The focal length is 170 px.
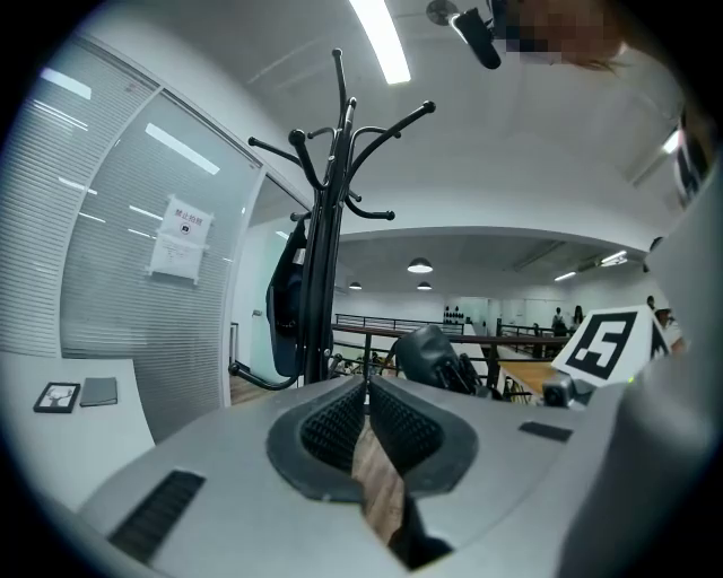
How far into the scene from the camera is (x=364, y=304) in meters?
4.966

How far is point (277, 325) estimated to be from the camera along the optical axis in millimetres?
253

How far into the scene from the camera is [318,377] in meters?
0.237

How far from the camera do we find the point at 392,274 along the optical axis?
162.76 inches

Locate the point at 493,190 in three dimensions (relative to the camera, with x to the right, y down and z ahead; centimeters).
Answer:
(149.5, -115.1, 151.5)

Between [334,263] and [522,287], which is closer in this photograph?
[334,263]

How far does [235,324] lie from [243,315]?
272 millimetres

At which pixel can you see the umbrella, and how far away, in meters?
[435, 356], 0.114 meters

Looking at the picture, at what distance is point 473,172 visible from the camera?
160.4cm

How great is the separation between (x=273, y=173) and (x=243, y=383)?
249.2cm

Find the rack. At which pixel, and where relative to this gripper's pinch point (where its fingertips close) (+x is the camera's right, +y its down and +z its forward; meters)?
(327, 237), offset (-0.066, -0.137, 0.153)

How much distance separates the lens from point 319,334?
24.3 centimetres

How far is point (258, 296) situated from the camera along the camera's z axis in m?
2.156

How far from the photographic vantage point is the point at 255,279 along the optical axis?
7.242 feet

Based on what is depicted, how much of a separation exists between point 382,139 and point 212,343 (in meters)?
1.448

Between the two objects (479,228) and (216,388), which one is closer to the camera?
(216,388)

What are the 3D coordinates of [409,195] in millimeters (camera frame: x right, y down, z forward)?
(558, -1139, 1871)

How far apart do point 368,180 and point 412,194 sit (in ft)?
2.207
